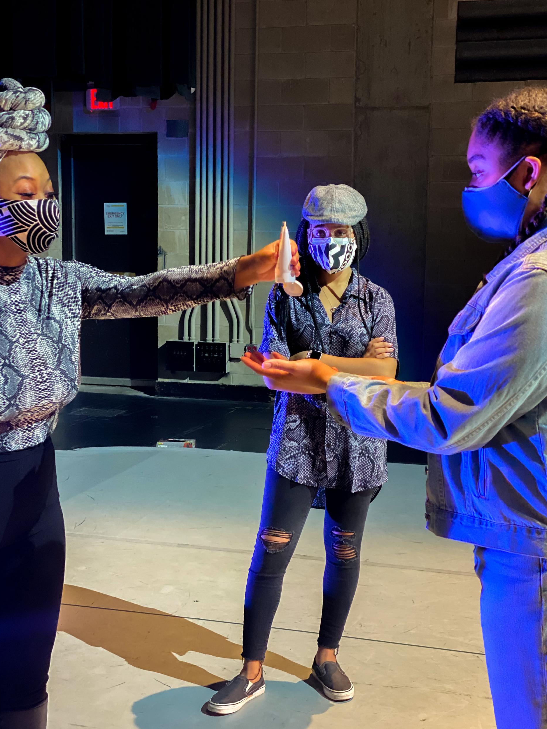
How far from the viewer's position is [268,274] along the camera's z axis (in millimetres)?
1771

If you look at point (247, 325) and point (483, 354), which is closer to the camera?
point (483, 354)

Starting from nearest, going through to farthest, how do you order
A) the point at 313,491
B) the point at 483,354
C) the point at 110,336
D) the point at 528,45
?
the point at 483,354, the point at 313,491, the point at 528,45, the point at 110,336

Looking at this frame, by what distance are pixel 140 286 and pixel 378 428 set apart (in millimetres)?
752

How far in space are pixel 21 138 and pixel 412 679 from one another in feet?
6.32

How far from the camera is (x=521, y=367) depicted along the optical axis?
3.59 ft

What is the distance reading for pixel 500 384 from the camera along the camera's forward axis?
1.11m

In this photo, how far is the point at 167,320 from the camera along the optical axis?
25.2ft

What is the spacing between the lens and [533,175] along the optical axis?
122 cm

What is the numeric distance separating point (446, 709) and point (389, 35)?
627 cm

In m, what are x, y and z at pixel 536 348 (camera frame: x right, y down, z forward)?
(0.39, -0.02, 1.09)

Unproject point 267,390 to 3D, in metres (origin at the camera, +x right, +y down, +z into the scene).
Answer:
(-0.06, 0.26, 7.29)

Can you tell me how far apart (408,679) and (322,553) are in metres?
1.03

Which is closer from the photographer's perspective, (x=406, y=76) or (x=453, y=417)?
(x=453, y=417)

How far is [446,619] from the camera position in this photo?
8.93ft

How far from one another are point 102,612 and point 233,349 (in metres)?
4.93

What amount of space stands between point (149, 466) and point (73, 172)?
14.6 ft

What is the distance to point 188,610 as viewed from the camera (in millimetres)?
2778

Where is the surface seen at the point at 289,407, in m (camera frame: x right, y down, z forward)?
(0.05, 0.13, 2.24)

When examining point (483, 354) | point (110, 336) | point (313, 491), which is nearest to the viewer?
point (483, 354)

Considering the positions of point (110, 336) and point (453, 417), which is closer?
point (453, 417)

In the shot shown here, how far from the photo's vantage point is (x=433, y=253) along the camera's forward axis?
7.06 m

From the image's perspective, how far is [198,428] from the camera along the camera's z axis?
6.21 meters
